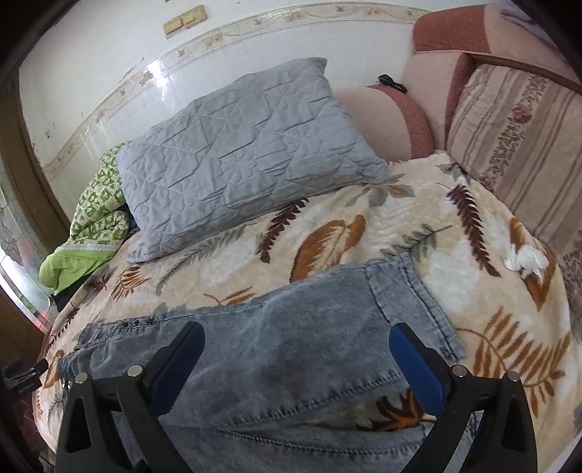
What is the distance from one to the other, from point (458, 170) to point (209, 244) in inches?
23.05

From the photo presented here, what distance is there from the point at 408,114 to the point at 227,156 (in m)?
0.502

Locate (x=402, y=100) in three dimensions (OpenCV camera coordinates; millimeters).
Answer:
(316, -461, 485)

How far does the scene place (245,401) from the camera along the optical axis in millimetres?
167

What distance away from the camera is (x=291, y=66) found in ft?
1.296

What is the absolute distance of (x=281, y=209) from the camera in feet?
1.495

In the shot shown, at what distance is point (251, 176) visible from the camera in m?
0.408

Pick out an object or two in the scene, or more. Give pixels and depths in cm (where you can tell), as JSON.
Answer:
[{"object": "grey quilted pillow", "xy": [236, 156], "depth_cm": 41.3}, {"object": "jeans", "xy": [291, 335], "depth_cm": 20.3}, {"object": "crumpled white tissue", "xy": [526, 258]}, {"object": "hem", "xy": [418, 291], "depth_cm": 23.9}]

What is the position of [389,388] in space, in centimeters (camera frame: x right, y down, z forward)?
(8.6, 12.0, 16.5)

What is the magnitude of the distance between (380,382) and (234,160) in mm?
441

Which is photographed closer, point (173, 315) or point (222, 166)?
point (173, 315)

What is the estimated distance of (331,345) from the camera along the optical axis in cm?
19.7

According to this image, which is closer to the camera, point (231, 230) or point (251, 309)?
point (251, 309)

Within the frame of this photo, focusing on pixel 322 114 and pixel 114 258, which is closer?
pixel 322 114

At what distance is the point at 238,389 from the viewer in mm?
174

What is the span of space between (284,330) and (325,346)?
0.140 feet

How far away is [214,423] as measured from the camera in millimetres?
157

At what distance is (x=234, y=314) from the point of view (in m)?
0.296
